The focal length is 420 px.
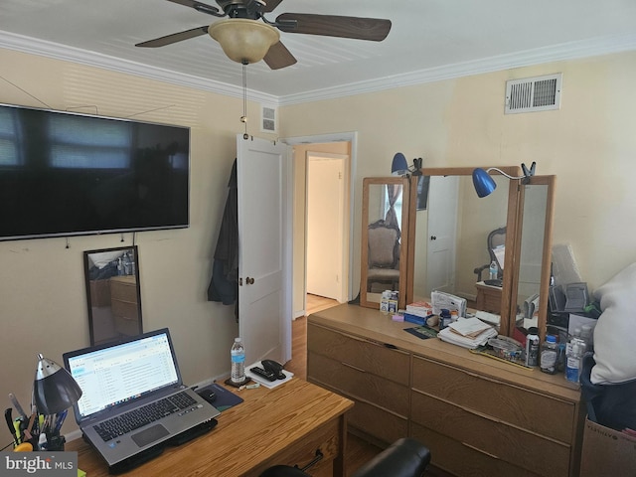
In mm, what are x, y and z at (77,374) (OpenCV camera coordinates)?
(-877, 494, 1518)

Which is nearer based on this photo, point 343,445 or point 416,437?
point 343,445

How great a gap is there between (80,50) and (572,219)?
9.95ft

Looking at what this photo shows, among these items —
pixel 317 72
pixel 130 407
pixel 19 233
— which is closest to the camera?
pixel 130 407

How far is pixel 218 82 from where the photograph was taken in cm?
322

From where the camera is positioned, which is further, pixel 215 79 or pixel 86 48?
pixel 215 79

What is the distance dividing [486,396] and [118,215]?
8.03 feet

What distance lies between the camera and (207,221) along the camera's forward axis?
3.34 m

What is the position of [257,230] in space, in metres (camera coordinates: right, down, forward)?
(-0.48, -0.07, 3.36)

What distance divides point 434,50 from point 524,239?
1.21 metres

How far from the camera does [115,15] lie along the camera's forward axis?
1.97m

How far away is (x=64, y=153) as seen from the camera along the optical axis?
7.97 ft

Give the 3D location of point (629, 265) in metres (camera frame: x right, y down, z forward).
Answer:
(1.63, 0.14, 2.18)

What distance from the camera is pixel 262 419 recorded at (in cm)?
166

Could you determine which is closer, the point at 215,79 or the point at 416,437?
the point at 416,437

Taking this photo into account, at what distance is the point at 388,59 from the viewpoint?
8.44ft

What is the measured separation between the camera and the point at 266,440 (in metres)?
1.53

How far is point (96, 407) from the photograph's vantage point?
1.54 m

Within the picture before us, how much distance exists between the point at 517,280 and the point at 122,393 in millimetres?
2114

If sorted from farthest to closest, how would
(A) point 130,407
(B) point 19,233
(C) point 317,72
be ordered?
(C) point 317,72 > (B) point 19,233 > (A) point 130,407

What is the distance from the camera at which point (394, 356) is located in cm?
250

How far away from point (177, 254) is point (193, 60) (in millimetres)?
1392

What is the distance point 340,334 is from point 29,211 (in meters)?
1.98
